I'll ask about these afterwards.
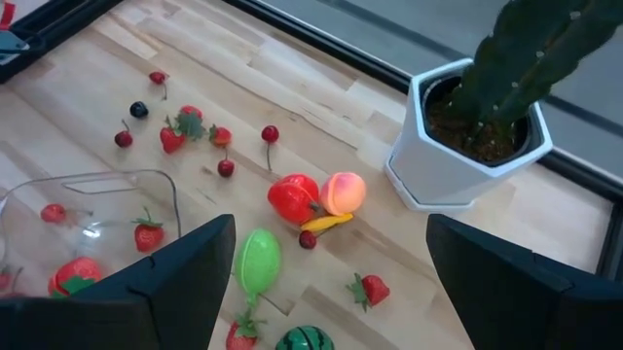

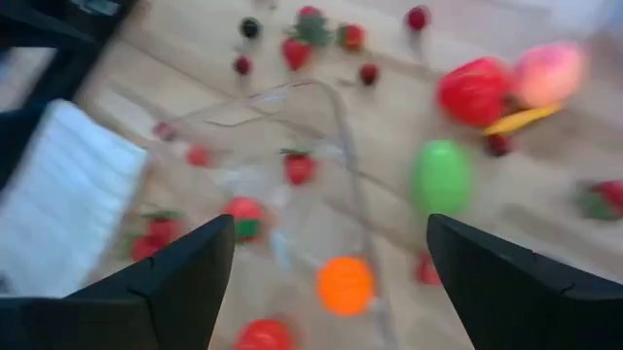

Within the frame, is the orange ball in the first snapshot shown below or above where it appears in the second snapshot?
Above
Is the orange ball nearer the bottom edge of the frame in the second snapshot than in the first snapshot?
Yes
